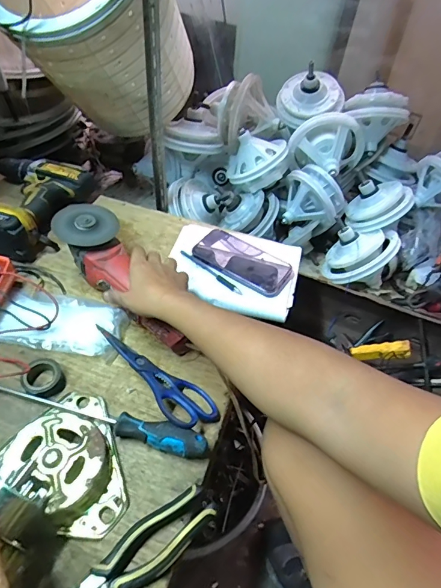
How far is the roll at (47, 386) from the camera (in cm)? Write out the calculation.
Edge pixels: (20, 379), (66, 379)
Physical size across the view ≈ 6.1 cm
Apparent size = 66 − 20 = 46 px
Focal length ≈ 410 px
Depth = focal length × physical size ÷ apparent size = 410 × 6.1 ÷ 46 = 54.4 cm
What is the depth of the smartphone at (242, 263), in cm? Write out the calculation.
Edge pixels: (200, 240), (285, 286)
Physical size across the view ≈ 16.4 cm
Apparent size = √((285 − 200)² + (286 − 240)²) = 97 px
Depth = focal length × physical size ÷ apparent size = 410 × 16.4 ÷ 97 = 69.3 cm
